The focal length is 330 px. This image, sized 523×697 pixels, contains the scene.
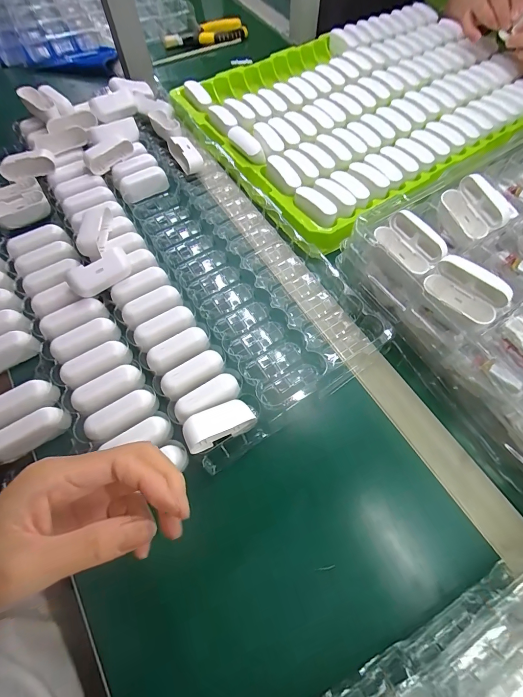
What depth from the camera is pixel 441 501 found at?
0.30m

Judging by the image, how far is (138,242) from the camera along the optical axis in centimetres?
39.4

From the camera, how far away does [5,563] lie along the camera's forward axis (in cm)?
16.5

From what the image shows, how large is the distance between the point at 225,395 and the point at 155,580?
0.528ft

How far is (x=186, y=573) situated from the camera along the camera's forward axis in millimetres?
289

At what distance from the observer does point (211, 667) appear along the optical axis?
26.2 cm

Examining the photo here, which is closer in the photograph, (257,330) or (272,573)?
(272,573)

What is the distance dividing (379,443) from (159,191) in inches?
16.56

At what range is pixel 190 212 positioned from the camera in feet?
1.45

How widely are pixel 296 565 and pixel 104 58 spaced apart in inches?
33.36

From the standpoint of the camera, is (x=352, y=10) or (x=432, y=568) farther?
(x=352, y=10)

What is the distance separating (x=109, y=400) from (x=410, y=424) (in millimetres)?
289

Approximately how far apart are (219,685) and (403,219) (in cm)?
42.3

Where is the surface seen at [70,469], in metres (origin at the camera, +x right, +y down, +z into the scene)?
(-0.104, 0.066, 0.189)

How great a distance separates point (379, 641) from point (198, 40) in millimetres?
926

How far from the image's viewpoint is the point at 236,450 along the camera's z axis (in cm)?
31.3

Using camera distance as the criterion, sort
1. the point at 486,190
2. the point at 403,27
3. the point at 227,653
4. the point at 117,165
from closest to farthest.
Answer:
1. the point at 227,653
2. the point at 486,190
3. the point at 117,165
4. the point at 403,27

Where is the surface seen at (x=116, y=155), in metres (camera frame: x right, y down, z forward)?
(-0.189, -0.254, 0.441)

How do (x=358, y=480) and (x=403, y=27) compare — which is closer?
(x=358, y=480)

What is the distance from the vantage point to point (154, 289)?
363 mm

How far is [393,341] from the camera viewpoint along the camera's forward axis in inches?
14.09

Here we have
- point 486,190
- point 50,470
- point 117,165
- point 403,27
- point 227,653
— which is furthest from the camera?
point 403,27

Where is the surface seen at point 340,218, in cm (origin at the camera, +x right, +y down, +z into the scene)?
(9.9, -16.2, 40.7)
